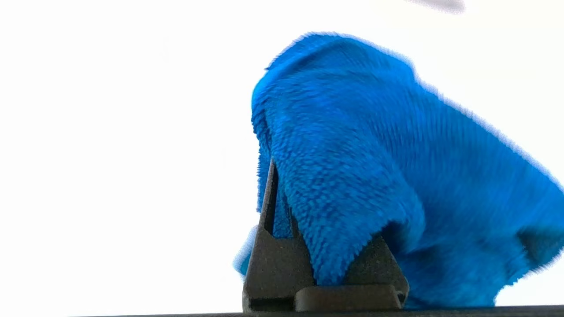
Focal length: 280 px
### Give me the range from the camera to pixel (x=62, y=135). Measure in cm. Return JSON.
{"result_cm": 18.5}

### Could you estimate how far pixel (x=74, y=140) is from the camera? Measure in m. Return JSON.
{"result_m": 0.186}

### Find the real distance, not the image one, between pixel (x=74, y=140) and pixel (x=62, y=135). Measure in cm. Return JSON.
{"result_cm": 0.8}

